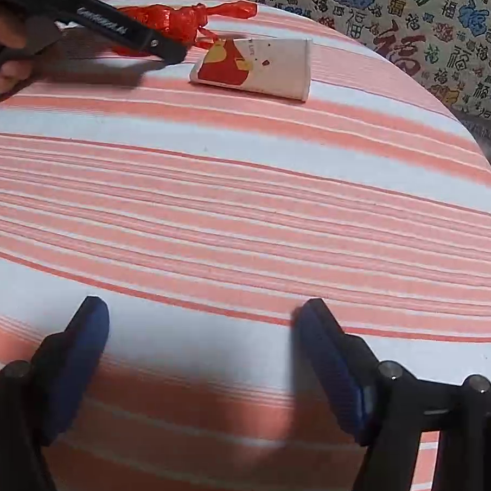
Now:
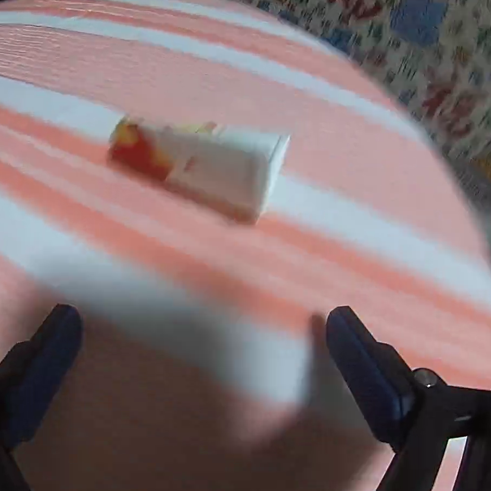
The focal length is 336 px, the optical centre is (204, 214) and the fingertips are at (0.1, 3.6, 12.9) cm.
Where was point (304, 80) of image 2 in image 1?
[289, 33]
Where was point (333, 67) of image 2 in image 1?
[306, 23]
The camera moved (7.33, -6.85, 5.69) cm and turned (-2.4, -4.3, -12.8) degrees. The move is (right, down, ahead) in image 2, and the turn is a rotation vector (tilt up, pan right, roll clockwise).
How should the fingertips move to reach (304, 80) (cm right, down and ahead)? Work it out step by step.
Match in image 1: (289, 33)
Lens distortion: too large to triangulate
Depth by eye ≈ 21.4 cm
Right of the camera ≈ 7.0 cm
Down from the camera ≈ -9.4 cm
Offset = (right, down, depth) − fingertips = (7.0, -9.4, 21.4) − (0.1, 3.6, 12.9) = (6.9, -13.0, 8.5) cm
Between the fingers? no
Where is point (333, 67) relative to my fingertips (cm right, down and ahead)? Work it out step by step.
Match in image 1: (306, 23)
Lens distortion: too large to triangulate
Depth by eye ≈ 23.3 cm
Right of the camera ≈ 10.2 cm
Down from the camera ≈ -11.6 cm
Offset = (right, down, depth) − fingertips = (10.2, -11.6, 23.3) − (0.1, 3.6, 12.9) = (10.1, -15.2, 10.4) cm
Between the fingers? no
